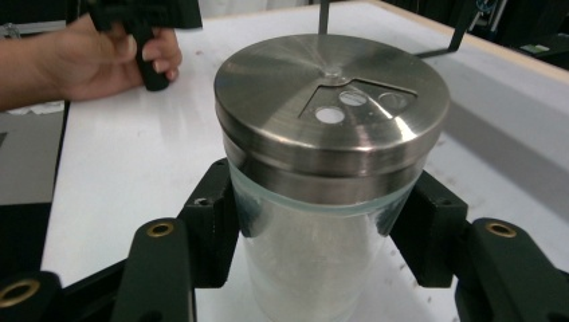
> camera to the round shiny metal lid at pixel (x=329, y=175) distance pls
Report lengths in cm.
about 4.4 cm
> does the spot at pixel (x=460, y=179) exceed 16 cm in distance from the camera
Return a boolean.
true
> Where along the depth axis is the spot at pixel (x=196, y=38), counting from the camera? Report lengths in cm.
about 43.0 cm
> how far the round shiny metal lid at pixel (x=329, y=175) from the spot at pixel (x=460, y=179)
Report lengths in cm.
about 21.1 cm
